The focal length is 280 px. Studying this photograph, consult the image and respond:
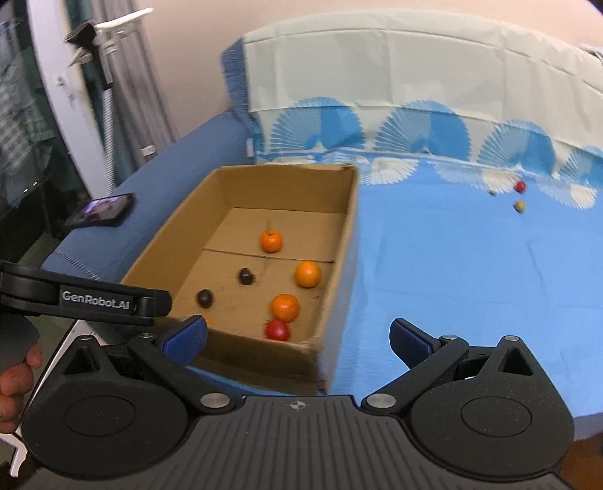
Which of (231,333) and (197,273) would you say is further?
(197,273)

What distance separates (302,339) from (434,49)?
732 mm

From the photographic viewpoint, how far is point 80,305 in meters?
0.114

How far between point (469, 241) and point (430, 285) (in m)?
0.143

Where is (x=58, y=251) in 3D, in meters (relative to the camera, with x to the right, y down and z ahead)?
(-0.412, -0.002, 0.353)

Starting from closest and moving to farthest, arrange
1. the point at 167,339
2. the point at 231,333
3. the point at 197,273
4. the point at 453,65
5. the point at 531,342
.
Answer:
the point at 167,339 < the point at 231,333 < the point at 531,342 < the point at 197,273 < the point at 453,65

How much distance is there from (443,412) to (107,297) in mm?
157

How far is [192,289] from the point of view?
1.463 feet

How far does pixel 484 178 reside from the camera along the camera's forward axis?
0.589 m

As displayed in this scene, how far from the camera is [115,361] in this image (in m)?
0.075

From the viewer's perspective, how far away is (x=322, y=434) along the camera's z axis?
0.047 meters

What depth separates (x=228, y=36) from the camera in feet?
2.453

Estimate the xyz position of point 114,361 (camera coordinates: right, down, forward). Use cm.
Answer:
(-6.1, 3.6, 7.4)

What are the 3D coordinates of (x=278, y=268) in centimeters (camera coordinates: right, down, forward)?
(-3.3, 2.4, 45.7)

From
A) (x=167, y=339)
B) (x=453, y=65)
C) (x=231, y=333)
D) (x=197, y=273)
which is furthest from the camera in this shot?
(x=453, y=65)

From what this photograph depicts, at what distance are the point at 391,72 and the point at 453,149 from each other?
0.261 metres

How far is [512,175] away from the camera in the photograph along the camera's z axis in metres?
0.584

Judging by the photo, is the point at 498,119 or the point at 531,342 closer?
the point at 531,342

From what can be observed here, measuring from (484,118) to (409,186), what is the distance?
0.313 metres

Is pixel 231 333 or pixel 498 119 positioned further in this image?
pixel 498 119

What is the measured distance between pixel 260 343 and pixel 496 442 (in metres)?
0.235

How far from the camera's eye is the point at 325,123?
0.708 meters

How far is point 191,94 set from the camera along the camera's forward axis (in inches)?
37.21
